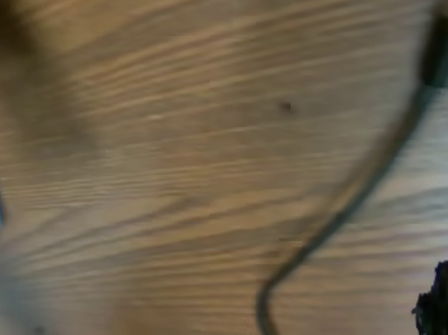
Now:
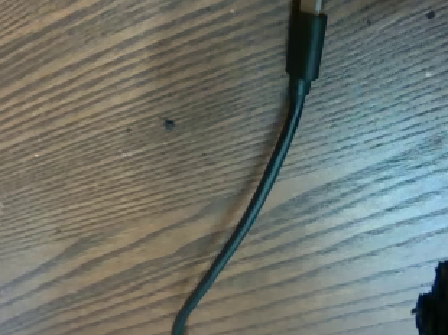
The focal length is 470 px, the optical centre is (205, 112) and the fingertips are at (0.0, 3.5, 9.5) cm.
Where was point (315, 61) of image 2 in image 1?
[447, 69]
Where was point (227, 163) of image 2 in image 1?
[339, 153]
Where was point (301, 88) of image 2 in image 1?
[427, 94]
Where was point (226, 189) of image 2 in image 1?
[332, 177]
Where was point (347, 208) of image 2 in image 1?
out of view
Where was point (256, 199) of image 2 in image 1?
[360, 192]
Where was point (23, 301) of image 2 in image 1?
[122, 242]
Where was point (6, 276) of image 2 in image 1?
[110, 218]
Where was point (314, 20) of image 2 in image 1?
out of view
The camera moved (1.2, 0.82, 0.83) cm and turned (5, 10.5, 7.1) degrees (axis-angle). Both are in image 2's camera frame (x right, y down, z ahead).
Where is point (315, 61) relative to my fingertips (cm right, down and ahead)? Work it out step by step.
Same point in image 1: (447, 69)
Lens distortion: small
With the camera's turn undone = (447, 69) rotated by (-5, -10.5, -7.1) degrees = (341, 90)
Parallax in y = 90 - 61 = 29 px
Pixels from centre = 90 - 112 = -22 px
Depth = (focal length × move down - pixels from centre × move ahead) / parallax = (470 × 0.82 - (-22) × 0.83) / 29 = (385.4 - (-18.26)) / 29 = 403.66 / 29 = 13.9 cm
Right of the camera = (x - centre x) × depth / focal length = (315 - 205) × 13.9 / 470 = 3.3 cm
Down from the camera = (y - centre y) × depth / focal length = (61 - 112) × 13.9 / 470 = -1.5 cm
From the fingertips = (right, down, depth) - fingertips = (3.3, -1.5, 13.9) - (0.0, 3.5, 9.5) = (3.3, -5.0, 4.4) cm
Between the fingers? no
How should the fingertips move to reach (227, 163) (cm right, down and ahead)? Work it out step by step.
Same point in image 1: (339, 153)
Lens distortion: small
With the camera's turn undone = (339, 153) rotated by (-5, -10.5, -7.1) degrees = (257, 181)
Parallax in x = 257 - 227 = 30 px
Pixels from centre = 257 - 205 = 52 px
Depth = (focal length × move right - pixels from centre × move ahead) / parallax = (470 × 1.2 - 52 × 0.83) / 30 = (564 - 43.16) / 30 = 520.84 / 30 = 17.4 cm
Right of the camera = (x - centre x) × depth / focal length = (227 - 205) × 17.4 / 470 = 0.8 cm
Down from the camera = (y - centre y) × depth / focal length = (163 - 112) × 17.4 / 470 = 1.9 cm
From the fingertips = (right, down, depth) - fingertips = (0.8, 1.9, 17.4) - (0.0, 3.5, 9.5) = (0.8, -1.6, 7.9) cm
Between the fingers? no
